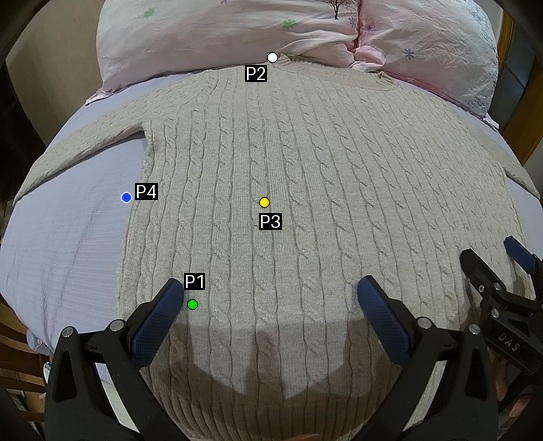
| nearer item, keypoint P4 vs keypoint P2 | Keypoint P4. |
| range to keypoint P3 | 5.4 inches. |
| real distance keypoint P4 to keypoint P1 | 4.2 inches. |
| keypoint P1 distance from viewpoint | 4.2 inches. |
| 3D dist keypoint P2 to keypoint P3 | 11.9 inches. |
